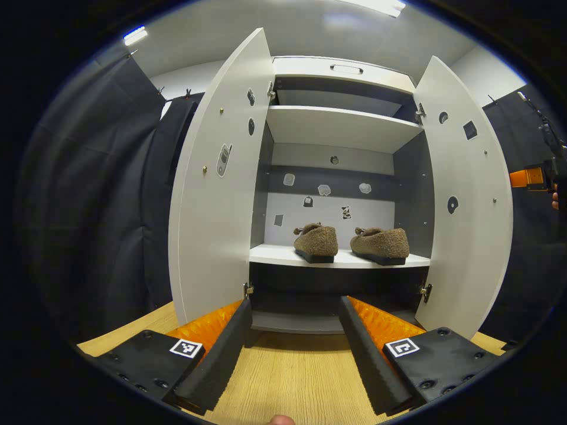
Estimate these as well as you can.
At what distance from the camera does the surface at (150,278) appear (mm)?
800
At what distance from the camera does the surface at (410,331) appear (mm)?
72
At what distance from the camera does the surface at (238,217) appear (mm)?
353
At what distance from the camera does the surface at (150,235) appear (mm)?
823
